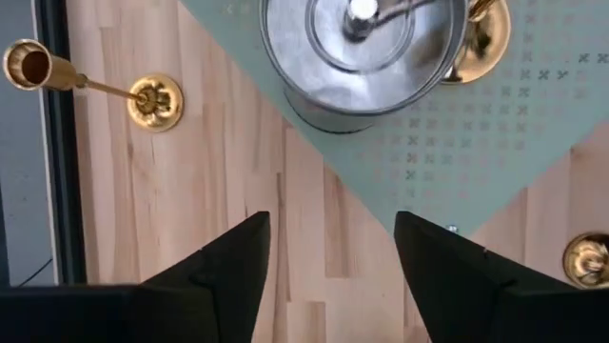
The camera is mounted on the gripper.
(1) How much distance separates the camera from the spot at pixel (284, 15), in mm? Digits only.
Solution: 117
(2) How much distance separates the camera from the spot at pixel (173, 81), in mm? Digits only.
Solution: 354
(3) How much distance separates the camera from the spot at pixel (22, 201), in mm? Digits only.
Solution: 1263
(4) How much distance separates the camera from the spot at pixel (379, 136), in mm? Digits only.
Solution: 203
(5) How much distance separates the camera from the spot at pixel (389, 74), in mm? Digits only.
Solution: 119
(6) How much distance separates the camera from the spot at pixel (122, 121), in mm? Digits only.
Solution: 363
